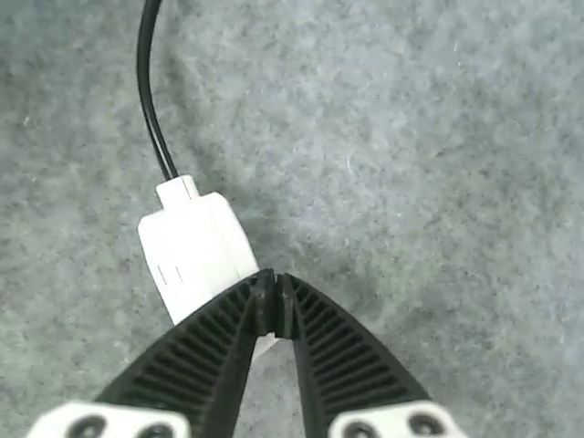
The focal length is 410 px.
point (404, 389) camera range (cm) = 8.3
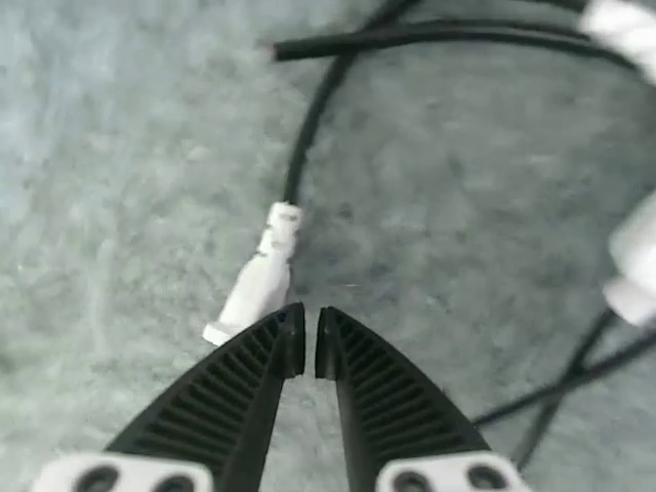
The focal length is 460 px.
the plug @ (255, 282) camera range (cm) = 11.8
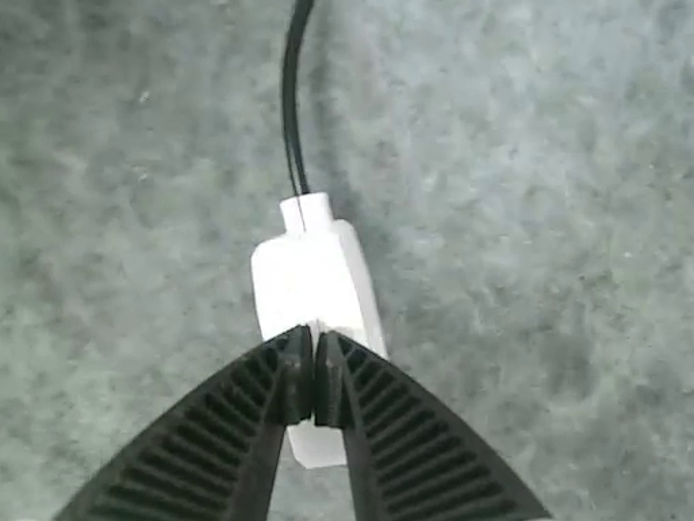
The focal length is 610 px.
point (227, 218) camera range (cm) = 14.5
